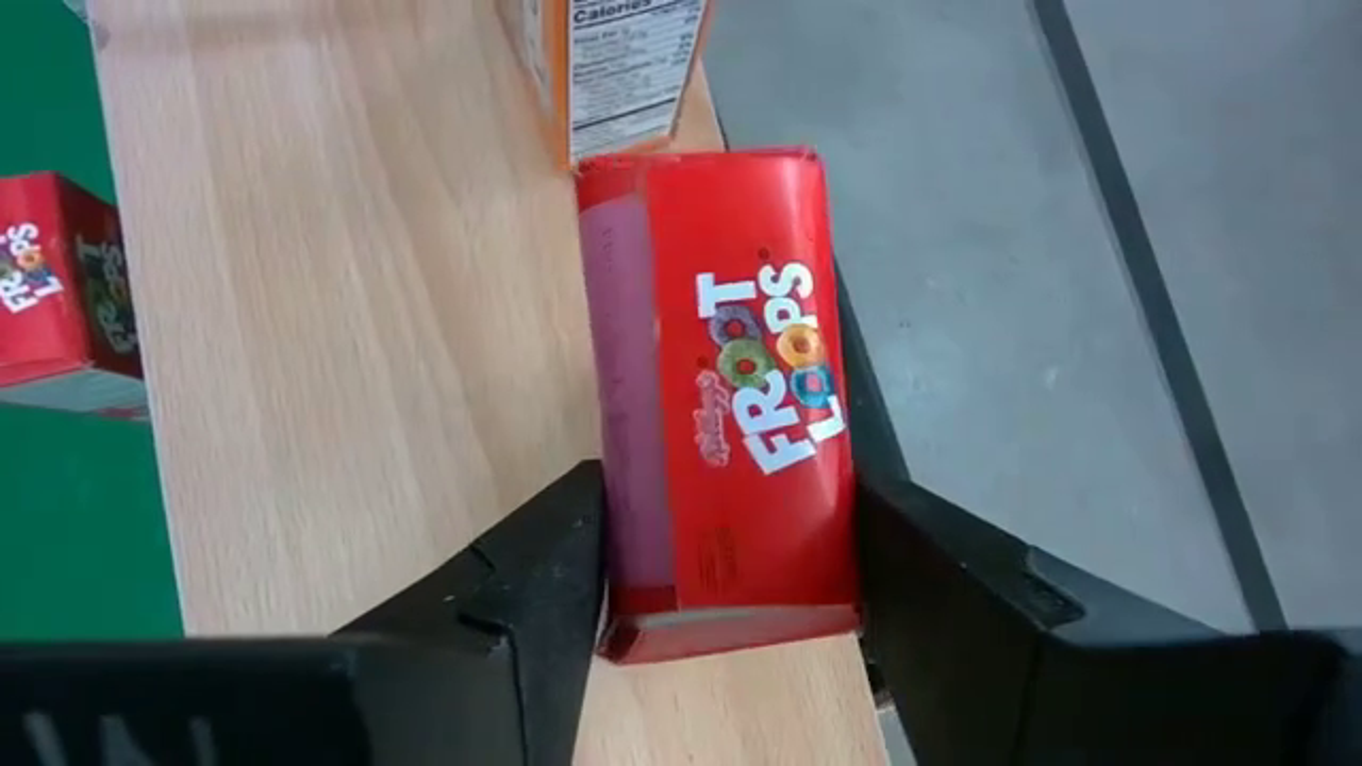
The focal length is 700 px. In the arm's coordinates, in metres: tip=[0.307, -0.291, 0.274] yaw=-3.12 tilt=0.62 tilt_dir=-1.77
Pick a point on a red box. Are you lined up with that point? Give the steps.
Red box: at (724, 394)
Going straight down, the gripper lands at: (745, 501)
Offset right in the image ≈ -0.007 m
Offset up in the image ≈ 0.012 m
Image right, in the arm's axes = (cos(yaw), sin(yaw)) = (cos(-3.12), sin(-3.12)) = (-1.000, -0.022)
Image up, in the arm's axes = (-sin(yaw), cos(yaw)) = (0.022, -1.000)
Move = offset right × image right + offset up × image up = -0.007 × (-1.000, -0.022) + 0.012 × (0.022, -1.000) = (0.007, -0.012) m
Goal = tip + move = (0.307, -0.291) + (0.007, -0.012) = (0.314, -0.303) m
Distance to move = √(0.007² + (-0.012)²) = 0.014 m
Lined up (within 0.02 m)? 0.014 < 0.02, so yes
